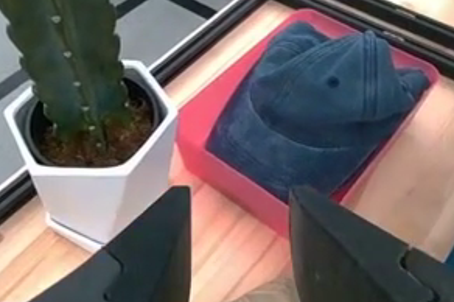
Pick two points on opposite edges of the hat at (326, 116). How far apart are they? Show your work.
Physical size ≈ 14.4 cm
Edges: (256, 67), (374, 150)
Size in pixels = √((374 - 256)² + (150 - 67)²) = 144 px
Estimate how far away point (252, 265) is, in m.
0.484
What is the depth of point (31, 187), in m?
0.531
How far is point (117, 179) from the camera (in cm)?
39.0
